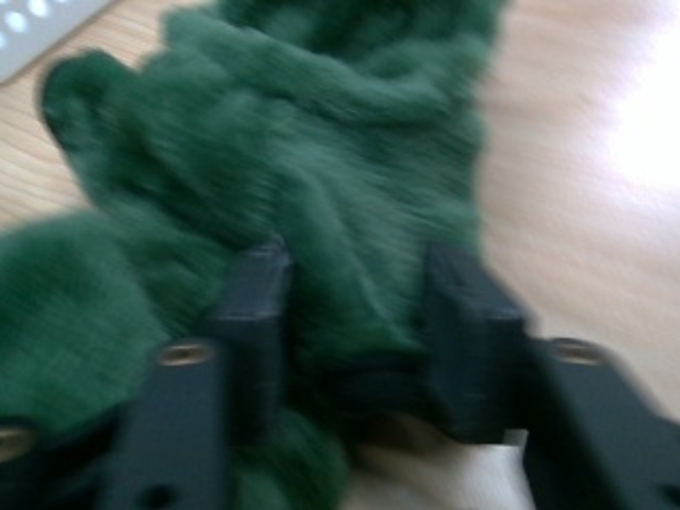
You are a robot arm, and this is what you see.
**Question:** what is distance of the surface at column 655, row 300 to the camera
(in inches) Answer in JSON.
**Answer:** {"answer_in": 5.1}

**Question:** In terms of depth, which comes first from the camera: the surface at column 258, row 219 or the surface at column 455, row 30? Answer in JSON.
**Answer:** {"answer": "surface at column 258, row 219"}

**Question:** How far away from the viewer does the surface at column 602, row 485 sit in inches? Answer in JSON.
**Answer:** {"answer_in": 2.0}

